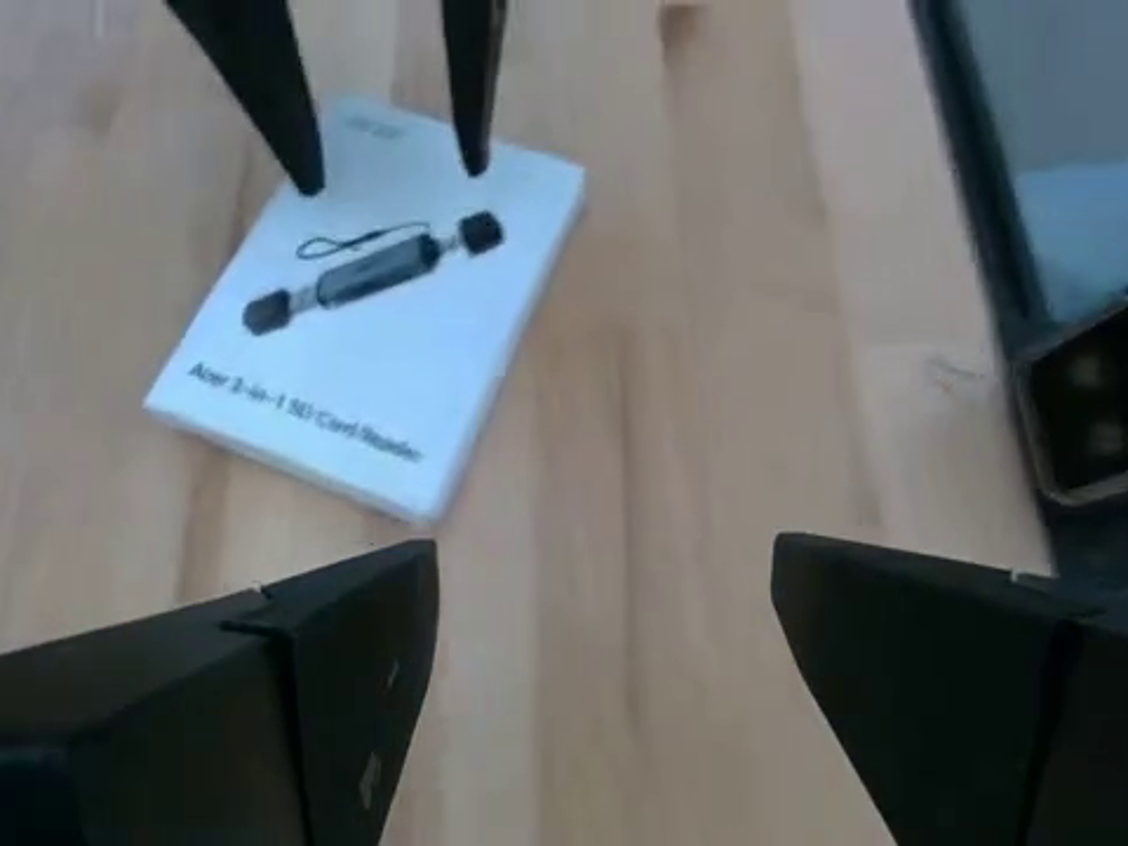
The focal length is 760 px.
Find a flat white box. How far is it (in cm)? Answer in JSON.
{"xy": [370, 318], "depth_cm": 20.9}
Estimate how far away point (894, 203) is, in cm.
24.2
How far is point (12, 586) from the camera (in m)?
0.197
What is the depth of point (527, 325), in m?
0.225
